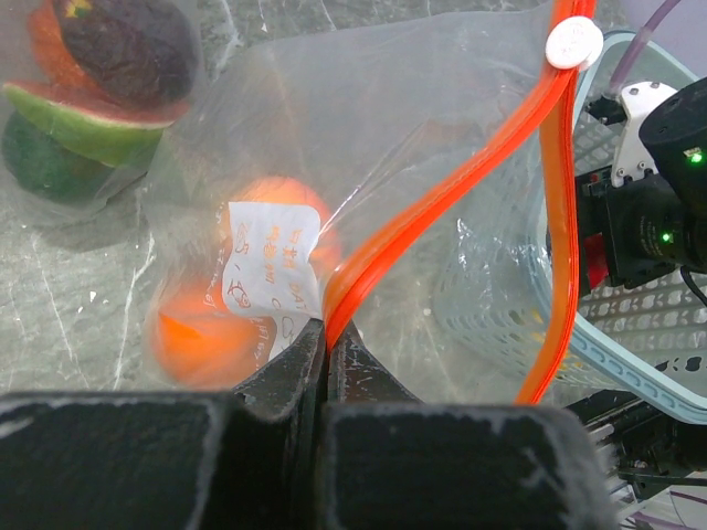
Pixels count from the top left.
Input: How far is point column 18, row 286 from where the picture was taken in mm? Just the number.
Output: 309
Input: Point column 567, row 322 is it farther from camera than point column 643, row 473?
Output: No.
Input: Determine whether point column 563, row 40 is positioned at a distance of less than 250 millimetres from the camera.
Output: Yes.
